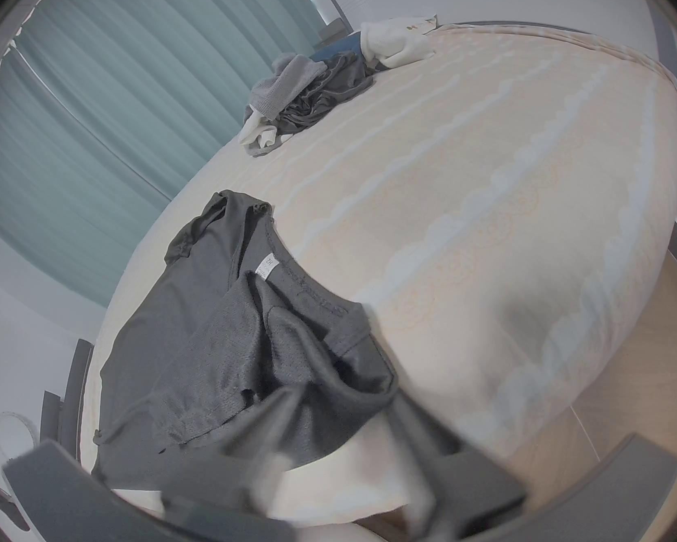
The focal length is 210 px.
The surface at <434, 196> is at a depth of 4.8 inches.
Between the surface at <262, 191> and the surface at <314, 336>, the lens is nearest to the surface at <314, 336>.
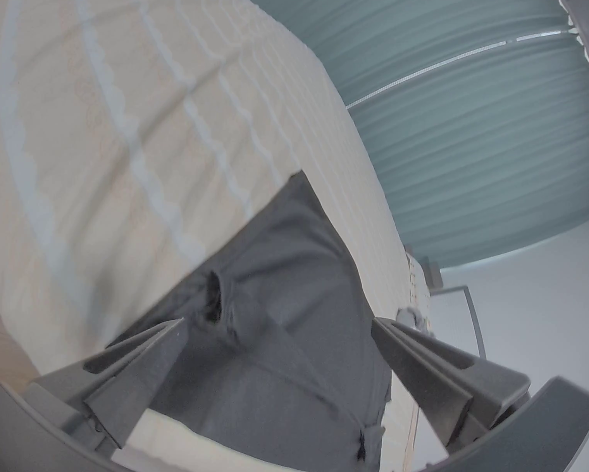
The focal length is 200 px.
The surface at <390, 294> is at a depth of 26.6 inches.
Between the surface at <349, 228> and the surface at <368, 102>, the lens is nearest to the surface at <349, 228>.
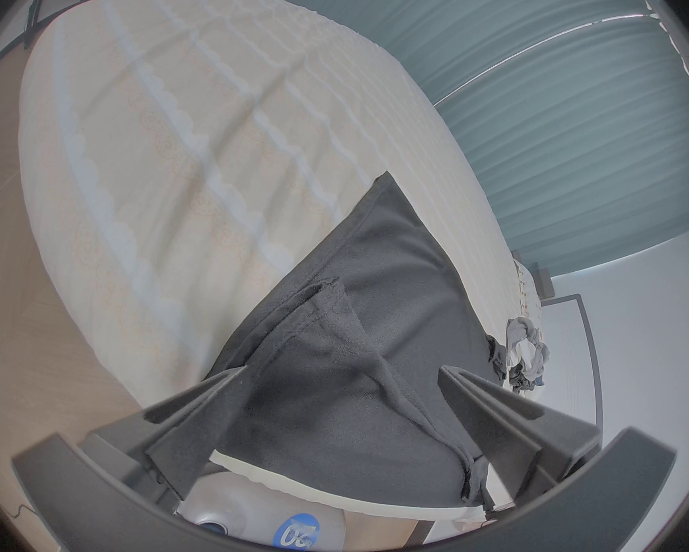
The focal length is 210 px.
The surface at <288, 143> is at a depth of 6.6 inches.
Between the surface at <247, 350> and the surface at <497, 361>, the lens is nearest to the surface at <247, 350>.
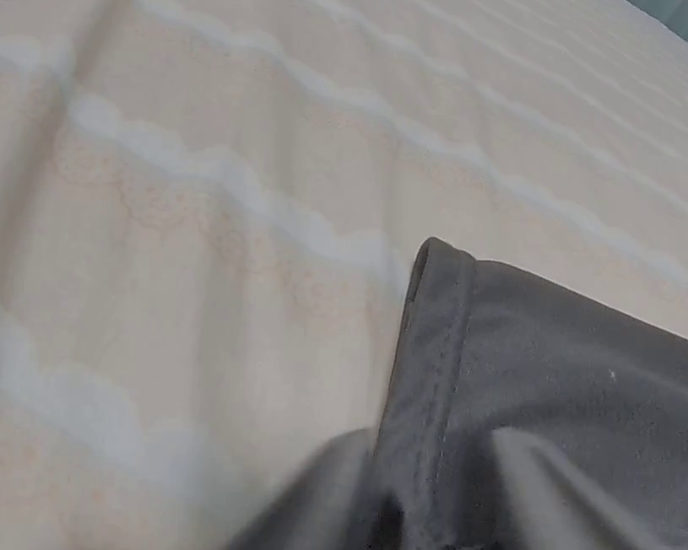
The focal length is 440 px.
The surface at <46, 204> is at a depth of 4.5 inches.
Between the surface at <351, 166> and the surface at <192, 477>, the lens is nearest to the surface at <192, 477>.
